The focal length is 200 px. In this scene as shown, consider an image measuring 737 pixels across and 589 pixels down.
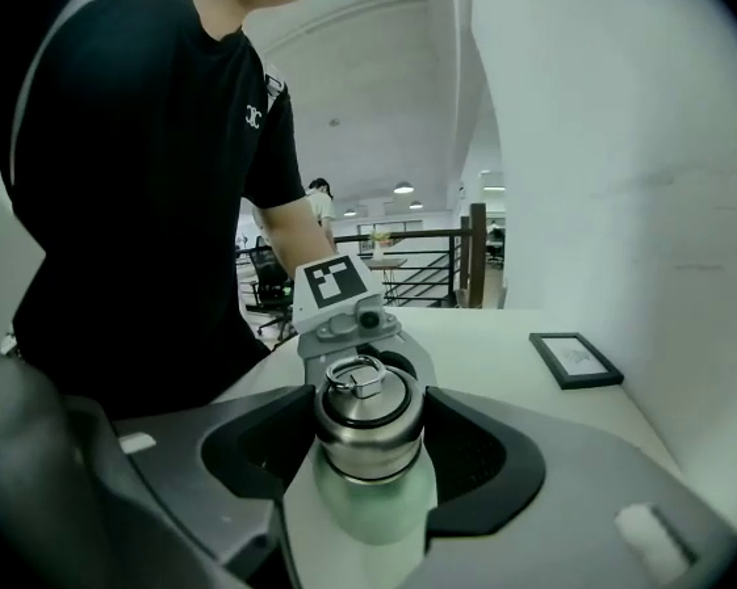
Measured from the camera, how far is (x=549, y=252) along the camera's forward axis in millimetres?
406

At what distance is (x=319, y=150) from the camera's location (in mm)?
3277

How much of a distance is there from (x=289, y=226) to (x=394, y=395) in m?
0.33

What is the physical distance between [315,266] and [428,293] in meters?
2.60

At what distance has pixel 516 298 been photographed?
2.119 ft

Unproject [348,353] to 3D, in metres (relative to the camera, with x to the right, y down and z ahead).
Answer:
(-0.018, 0.054, 0.176)

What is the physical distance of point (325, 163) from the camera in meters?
3.62

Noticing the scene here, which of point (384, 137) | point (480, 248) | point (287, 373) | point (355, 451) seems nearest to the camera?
point (355, 451)

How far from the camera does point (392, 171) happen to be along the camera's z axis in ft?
12.69

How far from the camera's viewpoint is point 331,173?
3898 millimetres

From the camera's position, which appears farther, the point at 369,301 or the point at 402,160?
the point at 402,160

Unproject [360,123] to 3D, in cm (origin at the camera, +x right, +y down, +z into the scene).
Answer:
(-14.4, -290.8, 274.8)

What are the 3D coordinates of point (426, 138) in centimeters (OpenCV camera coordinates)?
(105.6, -288.1, 300.0)

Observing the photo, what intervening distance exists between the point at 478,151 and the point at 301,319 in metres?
4.46

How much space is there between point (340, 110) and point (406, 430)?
3843mm

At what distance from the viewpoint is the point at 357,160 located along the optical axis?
140.87 inches

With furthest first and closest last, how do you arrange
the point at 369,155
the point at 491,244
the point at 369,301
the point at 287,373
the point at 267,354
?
the point at 491,244 → the point at 369,155 → the point at 267,354 → the point at 287,373 → the point at 369,301

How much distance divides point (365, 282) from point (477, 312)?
1.344 feet

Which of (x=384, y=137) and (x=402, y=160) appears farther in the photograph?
(x=402, y=160)

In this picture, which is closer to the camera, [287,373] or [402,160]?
[287,373]

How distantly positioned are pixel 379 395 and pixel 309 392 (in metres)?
0.03

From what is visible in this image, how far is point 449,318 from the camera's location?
47.1 cm

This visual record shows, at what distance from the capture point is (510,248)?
715 mm
